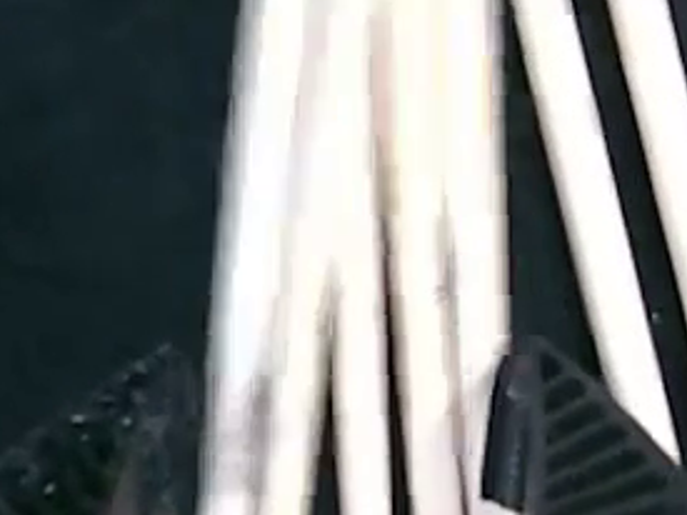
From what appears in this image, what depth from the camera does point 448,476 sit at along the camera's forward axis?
0.136m

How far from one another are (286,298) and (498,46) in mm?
37

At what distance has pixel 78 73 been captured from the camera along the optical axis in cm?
12.4

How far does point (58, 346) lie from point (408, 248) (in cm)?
4.2

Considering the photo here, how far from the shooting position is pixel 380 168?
12.8cm

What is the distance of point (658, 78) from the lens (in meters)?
0.126

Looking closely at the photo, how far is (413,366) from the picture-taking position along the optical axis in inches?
5.23

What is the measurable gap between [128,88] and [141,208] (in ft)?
0.044

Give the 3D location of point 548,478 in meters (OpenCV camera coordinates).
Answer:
(0.019, 0.021, 0.106)

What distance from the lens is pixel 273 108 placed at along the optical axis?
0.125 m

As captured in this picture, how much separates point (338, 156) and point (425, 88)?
0.012 meters

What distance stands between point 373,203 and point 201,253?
0.067 feet

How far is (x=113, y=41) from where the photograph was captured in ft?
0.404

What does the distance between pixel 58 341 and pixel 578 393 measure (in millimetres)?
59

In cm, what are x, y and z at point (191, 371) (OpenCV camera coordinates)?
(-1.8, 1.3, 12.9)

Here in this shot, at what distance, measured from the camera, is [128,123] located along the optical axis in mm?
125

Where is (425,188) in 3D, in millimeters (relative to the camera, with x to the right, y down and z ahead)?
(9, -8, 129)

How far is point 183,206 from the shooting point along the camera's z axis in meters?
0.127
